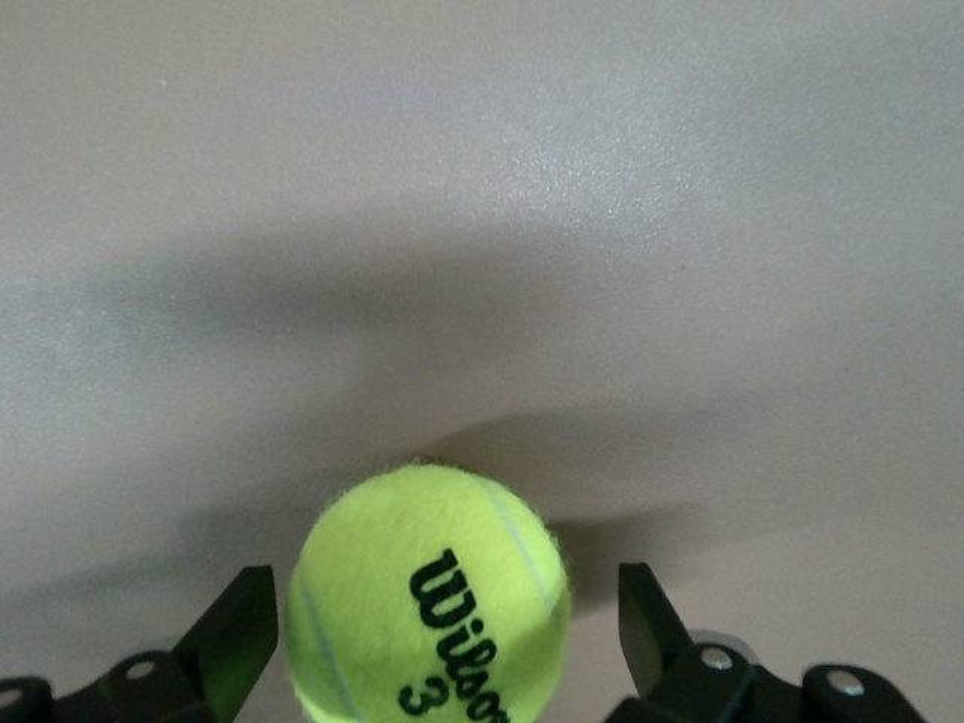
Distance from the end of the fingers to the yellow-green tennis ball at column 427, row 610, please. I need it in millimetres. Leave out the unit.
42

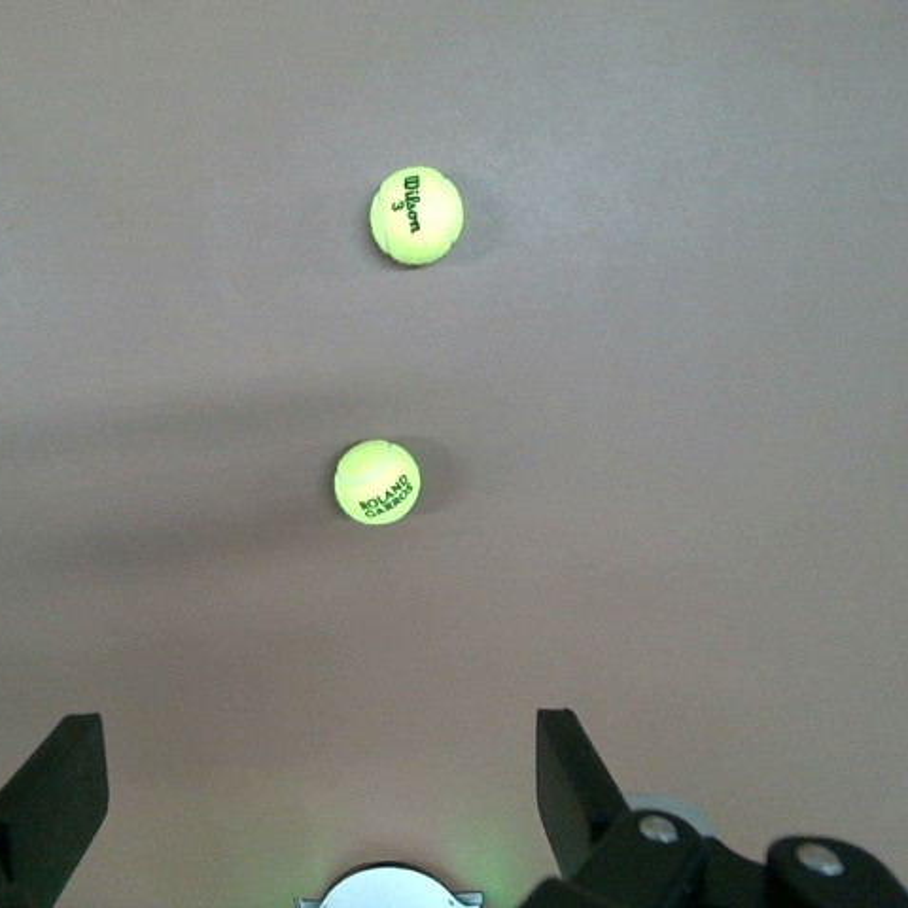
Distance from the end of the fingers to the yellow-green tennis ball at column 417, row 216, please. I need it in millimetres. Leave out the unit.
431

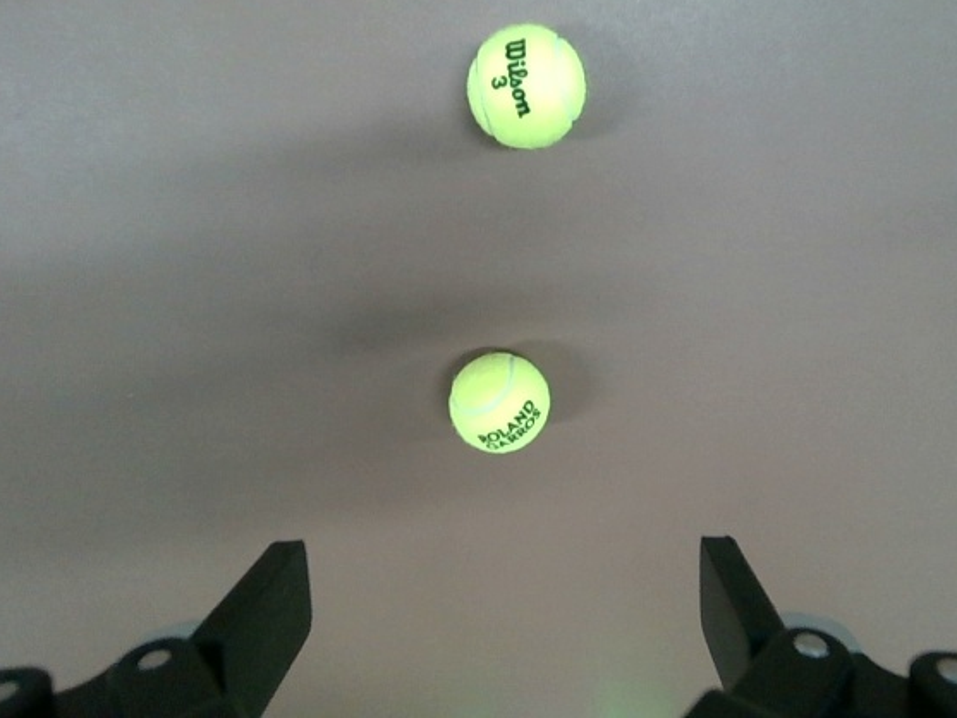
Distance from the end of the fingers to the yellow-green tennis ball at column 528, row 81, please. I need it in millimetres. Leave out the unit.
274

